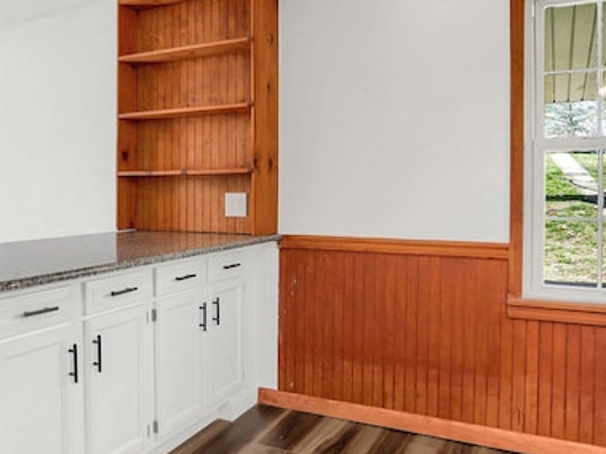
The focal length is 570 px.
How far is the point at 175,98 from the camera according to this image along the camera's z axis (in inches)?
137

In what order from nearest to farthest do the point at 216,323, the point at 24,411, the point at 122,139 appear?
the point at 24,411 → the point at 216,323 → the point at 122,139

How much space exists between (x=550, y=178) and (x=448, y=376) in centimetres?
111

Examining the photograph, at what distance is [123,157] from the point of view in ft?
11.4

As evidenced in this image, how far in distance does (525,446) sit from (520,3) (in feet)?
6.95

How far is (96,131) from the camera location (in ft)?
12.4

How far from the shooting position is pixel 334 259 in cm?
321

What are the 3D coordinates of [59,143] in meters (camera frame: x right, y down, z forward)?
(-1.76, -0.61, 3.90)

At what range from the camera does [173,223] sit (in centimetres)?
354

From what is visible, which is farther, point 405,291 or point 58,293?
point 405,291

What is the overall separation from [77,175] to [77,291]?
2.13m

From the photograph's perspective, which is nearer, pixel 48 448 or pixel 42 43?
pixel 48 448

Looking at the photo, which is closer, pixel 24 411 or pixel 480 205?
pixel 24 411

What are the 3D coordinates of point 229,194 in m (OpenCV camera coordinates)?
(-0.44, -0.20, 3.33)

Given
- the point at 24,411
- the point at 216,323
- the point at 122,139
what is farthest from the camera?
the point at 122,139

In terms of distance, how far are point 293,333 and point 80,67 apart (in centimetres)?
235

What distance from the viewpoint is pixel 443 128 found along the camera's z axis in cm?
296

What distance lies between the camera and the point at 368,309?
10.3 feet

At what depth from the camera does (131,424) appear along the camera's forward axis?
228 centimetres

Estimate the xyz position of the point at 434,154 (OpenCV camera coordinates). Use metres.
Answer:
(0.66, -0.38, 2.98)

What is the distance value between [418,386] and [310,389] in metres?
0.60

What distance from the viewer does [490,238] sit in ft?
9.56

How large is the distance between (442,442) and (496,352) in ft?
1.72
